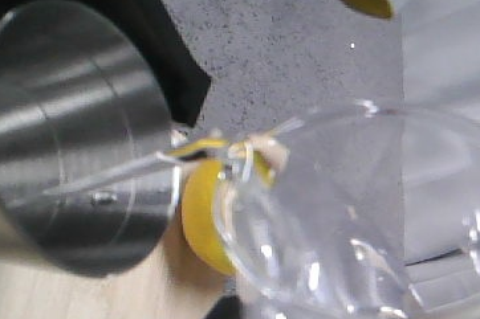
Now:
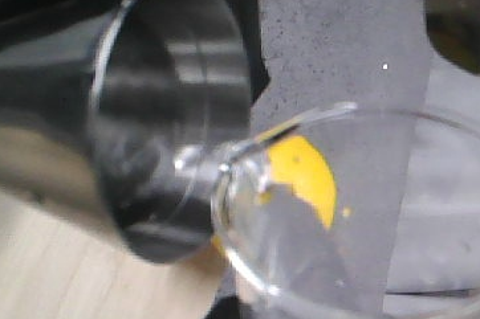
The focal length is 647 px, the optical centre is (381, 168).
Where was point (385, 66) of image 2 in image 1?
[352, 46]
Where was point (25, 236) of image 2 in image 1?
[4, 293]
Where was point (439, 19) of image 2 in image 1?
moved
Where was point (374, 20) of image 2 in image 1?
[329, 2]
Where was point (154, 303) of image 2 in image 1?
out of view
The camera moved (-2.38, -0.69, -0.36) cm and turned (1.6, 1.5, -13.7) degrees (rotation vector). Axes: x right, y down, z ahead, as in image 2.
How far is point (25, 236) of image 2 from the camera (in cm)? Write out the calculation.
Match in image 1: (4, 293)
Lens distortion: too large to triangulate
Estimated depth ≈ 25.0 cm
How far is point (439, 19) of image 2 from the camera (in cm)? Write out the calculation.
Match in image 1: it moved, so can't triangulate
Estimated depth ≈ 14.8 cm
